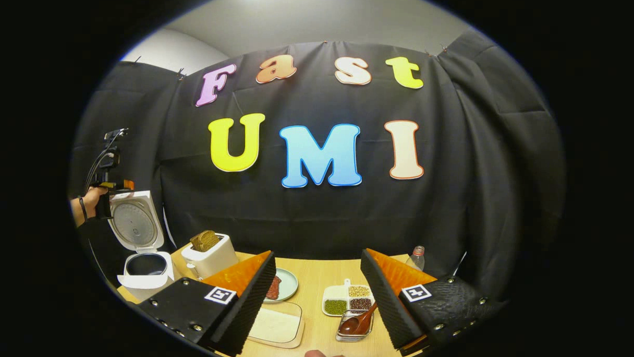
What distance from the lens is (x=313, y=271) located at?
558mm

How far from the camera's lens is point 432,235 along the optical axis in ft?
2.124

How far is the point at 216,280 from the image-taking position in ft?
0.248

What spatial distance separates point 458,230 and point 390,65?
3.485 feet

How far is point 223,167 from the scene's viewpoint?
0.731 m

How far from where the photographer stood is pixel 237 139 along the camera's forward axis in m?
0.729

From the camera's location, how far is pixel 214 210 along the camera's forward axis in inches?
29.41

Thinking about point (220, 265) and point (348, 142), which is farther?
point (348, 142)

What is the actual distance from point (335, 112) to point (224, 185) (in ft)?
2.162

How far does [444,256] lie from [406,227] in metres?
0.288

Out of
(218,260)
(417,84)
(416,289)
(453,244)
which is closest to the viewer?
(416,289)

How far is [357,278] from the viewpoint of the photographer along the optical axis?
483mm

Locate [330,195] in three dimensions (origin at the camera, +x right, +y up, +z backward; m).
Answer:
(0.058, -0.083, -0.722)

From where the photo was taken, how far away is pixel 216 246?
0.470 meters

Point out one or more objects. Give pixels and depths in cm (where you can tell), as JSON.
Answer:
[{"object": "plain light wall", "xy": [316, 19]}, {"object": "pale wooden tabletop", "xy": [316, 284], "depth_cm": 47.3}, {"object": "wooden spoon", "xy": [359, 321]}, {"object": "rice cooker", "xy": [141, 242]}]

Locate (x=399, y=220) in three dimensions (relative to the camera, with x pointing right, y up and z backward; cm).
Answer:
(39.1, -22.3, -70.3)

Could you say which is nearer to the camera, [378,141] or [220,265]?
[220,265]

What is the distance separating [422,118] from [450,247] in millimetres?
748
